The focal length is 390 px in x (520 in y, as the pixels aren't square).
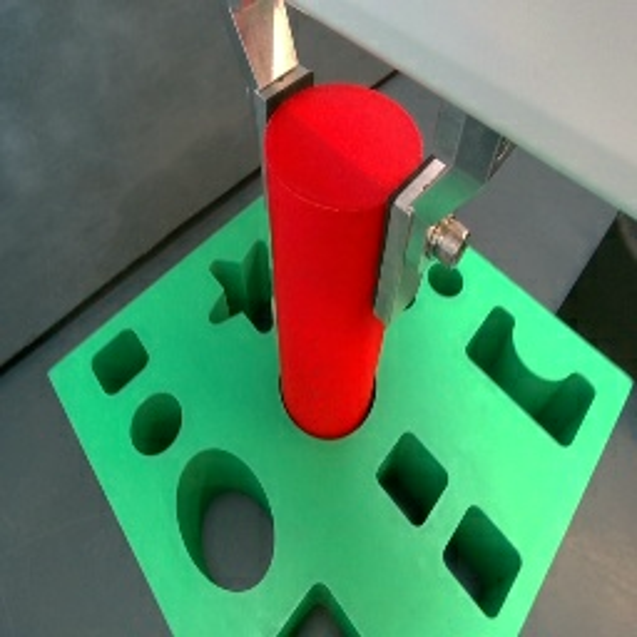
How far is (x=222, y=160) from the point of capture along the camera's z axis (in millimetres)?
327

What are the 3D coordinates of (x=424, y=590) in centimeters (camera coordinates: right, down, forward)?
(4.8, 8.6, 16.5)

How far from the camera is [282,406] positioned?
0.20 m

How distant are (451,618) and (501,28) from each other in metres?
0.16

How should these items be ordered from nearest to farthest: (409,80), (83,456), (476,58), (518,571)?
(476,58) → (518,571) → (83,456) → (409,80)

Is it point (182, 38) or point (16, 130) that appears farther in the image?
point (182, 38)

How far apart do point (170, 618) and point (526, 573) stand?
0.15m

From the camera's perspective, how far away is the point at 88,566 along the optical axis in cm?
21.4

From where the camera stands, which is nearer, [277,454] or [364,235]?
[364,235]

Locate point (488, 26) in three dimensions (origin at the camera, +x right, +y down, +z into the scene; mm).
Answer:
(29, -37, 64)

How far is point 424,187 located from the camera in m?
0.11

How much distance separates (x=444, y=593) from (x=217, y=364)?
138 millimetres

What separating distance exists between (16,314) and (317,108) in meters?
0.25

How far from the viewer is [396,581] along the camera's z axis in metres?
0.17

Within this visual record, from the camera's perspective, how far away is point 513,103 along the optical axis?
66mm

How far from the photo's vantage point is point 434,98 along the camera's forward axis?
0.41 m

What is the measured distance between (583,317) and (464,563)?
0.16 metres

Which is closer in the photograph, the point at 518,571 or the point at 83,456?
the point at 518,571

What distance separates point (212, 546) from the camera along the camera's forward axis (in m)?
0.22

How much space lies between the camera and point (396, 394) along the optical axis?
0.21 m

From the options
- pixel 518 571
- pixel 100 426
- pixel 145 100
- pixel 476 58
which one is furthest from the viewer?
pixel 145 100

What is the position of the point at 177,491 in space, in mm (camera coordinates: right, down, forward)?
(-63, 61, 185)

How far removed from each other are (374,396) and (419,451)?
3.1 centimetres
